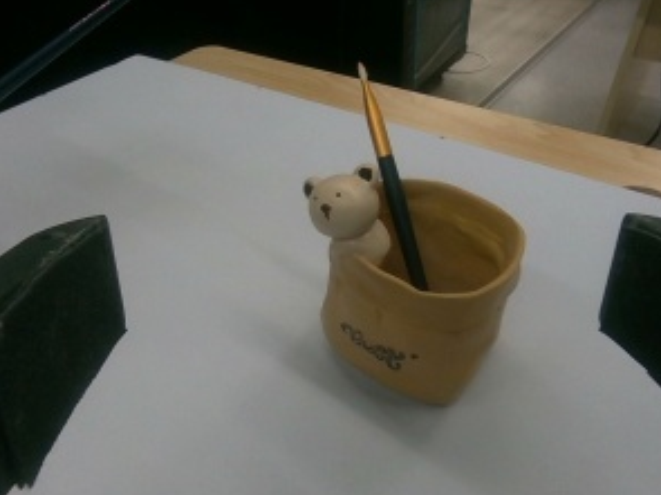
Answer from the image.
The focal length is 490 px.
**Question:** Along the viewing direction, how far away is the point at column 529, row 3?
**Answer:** 107.4 inches.

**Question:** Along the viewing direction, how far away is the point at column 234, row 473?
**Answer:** 8.2 inches.

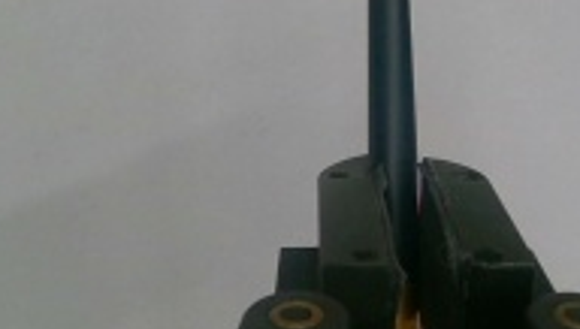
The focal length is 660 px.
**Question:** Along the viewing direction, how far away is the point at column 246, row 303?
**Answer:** 6.1 inches.

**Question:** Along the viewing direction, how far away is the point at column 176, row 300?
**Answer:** 6.1 inches.

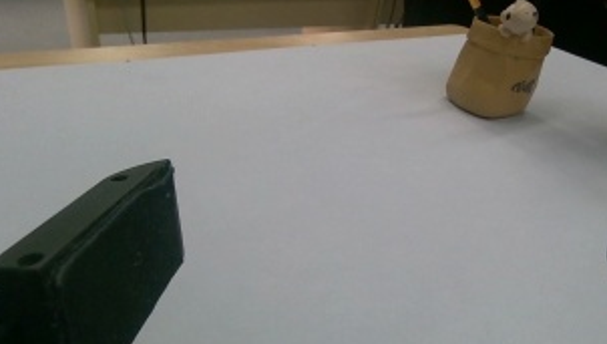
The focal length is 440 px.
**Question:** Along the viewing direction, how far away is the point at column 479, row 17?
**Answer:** 14.6 inches.

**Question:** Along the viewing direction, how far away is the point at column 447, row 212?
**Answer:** 10.3 inches.

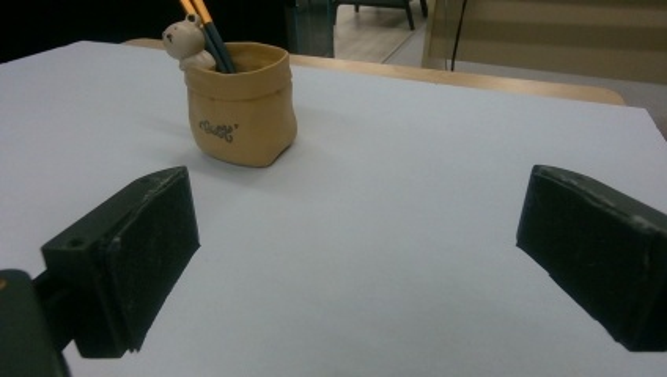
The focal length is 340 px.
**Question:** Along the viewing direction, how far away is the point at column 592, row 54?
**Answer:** 49.3 inches.

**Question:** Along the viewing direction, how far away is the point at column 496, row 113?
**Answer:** 13.0 inches.

